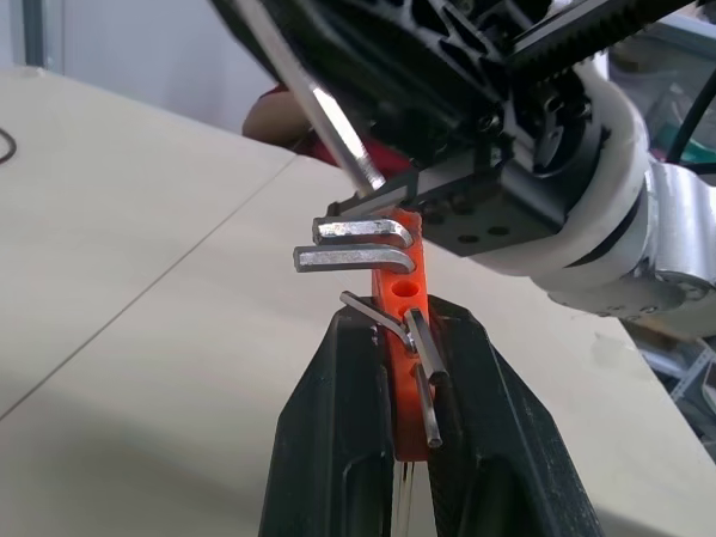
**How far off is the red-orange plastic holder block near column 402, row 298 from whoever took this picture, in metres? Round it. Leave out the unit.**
0.08

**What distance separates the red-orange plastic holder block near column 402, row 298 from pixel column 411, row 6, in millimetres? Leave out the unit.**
50

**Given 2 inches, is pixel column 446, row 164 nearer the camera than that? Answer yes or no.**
no

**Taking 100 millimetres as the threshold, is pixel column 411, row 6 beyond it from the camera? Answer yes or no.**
no

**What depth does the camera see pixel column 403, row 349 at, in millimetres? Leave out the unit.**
74

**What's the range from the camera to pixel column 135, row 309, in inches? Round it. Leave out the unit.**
11

